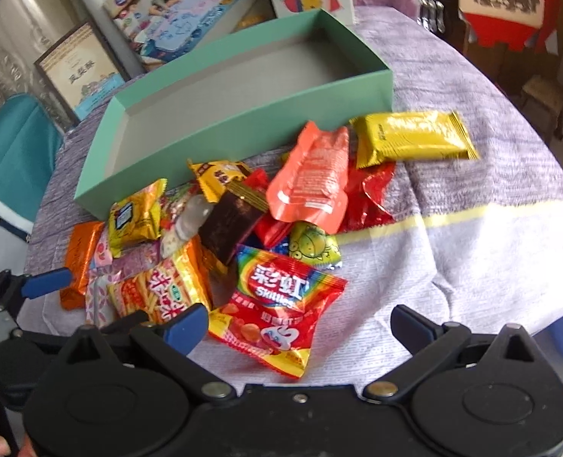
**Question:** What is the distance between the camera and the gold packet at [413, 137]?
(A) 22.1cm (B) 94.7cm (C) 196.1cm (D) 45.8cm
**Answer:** A

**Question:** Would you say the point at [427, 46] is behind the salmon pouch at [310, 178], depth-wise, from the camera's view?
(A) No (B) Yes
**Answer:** B

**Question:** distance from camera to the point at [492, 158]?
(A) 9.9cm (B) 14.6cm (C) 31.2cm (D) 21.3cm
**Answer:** D

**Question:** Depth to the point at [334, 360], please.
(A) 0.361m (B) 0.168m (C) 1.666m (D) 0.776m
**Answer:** B

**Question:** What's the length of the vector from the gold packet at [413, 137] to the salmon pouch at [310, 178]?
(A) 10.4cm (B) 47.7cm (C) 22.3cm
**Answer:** A

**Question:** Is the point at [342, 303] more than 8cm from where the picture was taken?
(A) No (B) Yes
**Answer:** B

